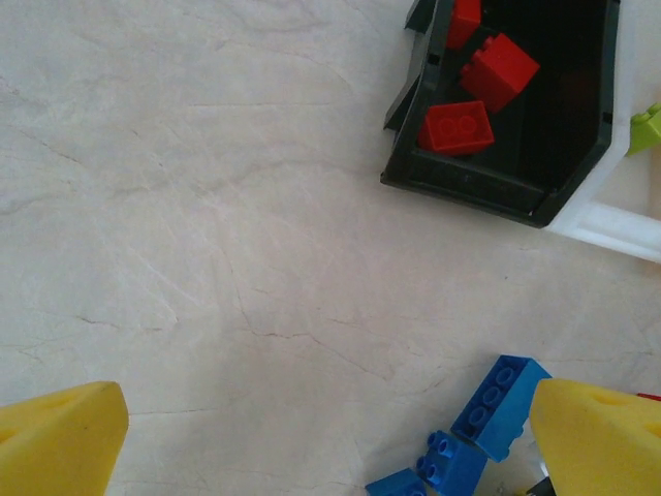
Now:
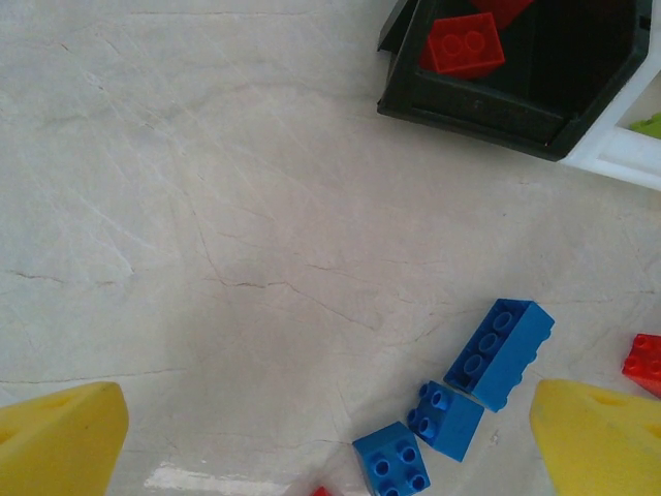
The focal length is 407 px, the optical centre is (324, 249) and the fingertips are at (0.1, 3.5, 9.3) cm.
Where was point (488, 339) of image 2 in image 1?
[491, 393]
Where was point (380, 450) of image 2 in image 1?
[390, 493]
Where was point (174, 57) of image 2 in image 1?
[221, 140]
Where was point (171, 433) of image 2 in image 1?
[202, 468]
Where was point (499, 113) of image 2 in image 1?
[486, 186]
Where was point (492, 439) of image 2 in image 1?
[497, 491]
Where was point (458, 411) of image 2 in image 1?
[462, 459]
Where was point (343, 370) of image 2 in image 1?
[358, 417]
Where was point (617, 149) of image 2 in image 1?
[594, 219]
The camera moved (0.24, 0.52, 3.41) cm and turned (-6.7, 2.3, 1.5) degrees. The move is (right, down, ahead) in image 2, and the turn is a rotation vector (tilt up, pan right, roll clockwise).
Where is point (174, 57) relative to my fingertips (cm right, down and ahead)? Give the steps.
Match in image 1: (221, 140)
Lens distortion: small
Without the rotation = (221, 140) rotated by (6.7, -2.3, -1.5) degrees = (195, 89)
Shift in y = 89 − 57 = 32 px
Pixels from centre = 89 − 249 = -160 px
Depth = (focal length × move down − pixels from centre × move ahead) ÷ shift = (407 × 0.52 − (-160) × 3.41) ÷ 32 = (211.64 − (-545.6)) ÷ 32 = 757.24 ÷ 32 = 23.7 cm
Right of the camera ≈ -8.9 cm
Down from the camera ≈ -11.3 cm
From the fingertips = (right, down, depth) − fingertips = (-8.9, -11.3, 23.7) − (0.1, 3.5, 9.3) = (-9.0, -14.8, 14.4) cm
Would the fingertips close on that exact spot? no
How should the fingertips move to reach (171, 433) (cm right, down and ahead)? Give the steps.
Match in image 1: (202, 468)
Lens distortion: small
Without the rotation = (202, 468) rotated by (6.7, -2.3, -1.5) degrees = (196, 415)
Shift in x = 196 − 171 = 25 px
Pixels from centre = 196 − 324 = -128 px
Depth = (focal length × move right − pixels from centre × move ahead) ÷ shift = (407 × 0.24 − (-128) × 3.41) ÷ 25 = (97.68 − (-436.48)) ÷ 25 = 534.16 ÷ 25 = 21.4 cm
Right of the camera = (x − centre x) × depth ÷ focal length = (171 − 324) × 21.4 ÷ 407 = -8.0 cm
Down from the camera = (y − centre y) × depth ÷ focal length = (433 − 249) × 21.4 ÷ 407 = 9.7 cm
From the fingertips = (right, down, depth) − fingertips = (-8.0, 9.7, 21.4) − (0.1, 3.5, 9.3) = (-8.1, 6.2, 12.1) cm
Would the fingertips close on that exact spot? no
